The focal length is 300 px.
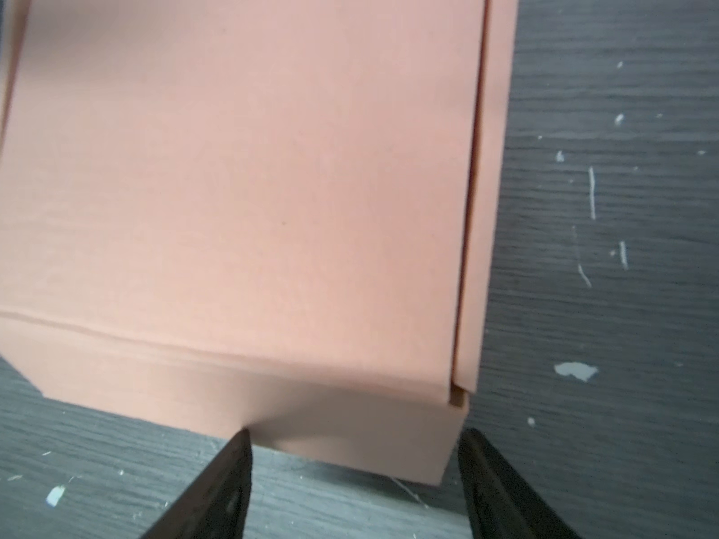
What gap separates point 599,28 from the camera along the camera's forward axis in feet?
0.346

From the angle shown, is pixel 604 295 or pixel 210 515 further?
pixel 604 295

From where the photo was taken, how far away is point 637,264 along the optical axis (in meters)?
0.101

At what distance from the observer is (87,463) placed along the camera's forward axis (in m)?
0.137

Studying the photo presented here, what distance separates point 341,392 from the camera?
0.071m

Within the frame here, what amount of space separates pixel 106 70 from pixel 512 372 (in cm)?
15.5

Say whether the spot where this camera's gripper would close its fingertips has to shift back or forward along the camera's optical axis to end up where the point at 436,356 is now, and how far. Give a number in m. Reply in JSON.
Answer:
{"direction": "back", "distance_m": 0.027}

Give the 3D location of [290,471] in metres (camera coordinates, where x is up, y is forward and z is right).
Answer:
(-0.076, 0.120, -0.028)

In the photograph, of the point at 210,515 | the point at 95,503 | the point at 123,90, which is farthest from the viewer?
the point at 95,503

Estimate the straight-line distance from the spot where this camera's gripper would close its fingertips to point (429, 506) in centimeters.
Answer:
4.4

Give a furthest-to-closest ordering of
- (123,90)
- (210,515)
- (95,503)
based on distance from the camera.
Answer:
(95,503) → (123,90) → (210,515)

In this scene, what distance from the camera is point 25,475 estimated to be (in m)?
0.143

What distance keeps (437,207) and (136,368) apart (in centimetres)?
9.1

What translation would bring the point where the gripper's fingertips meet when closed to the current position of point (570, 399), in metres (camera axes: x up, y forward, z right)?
(0.009, 0.009, 0.074)

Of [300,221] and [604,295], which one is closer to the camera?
[300,221]

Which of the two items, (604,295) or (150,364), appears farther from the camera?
(604,295)

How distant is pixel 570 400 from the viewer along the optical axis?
0.103m

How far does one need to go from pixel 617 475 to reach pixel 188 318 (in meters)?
0.141

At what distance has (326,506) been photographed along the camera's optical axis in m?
0.117

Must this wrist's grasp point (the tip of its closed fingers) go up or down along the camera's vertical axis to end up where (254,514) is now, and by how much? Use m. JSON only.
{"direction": "down", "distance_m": 0.042}

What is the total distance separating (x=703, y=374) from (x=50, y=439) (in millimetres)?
264

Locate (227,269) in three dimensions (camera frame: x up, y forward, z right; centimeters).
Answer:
(0.0, 7.6, -3.3)

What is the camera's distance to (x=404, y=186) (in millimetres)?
71

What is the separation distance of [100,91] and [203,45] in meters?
0.033

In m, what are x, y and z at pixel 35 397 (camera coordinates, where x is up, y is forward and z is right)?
(-0.058, 0.143, -0.156)

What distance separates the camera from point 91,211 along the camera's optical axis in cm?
8.4

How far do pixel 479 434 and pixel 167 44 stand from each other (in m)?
0.136
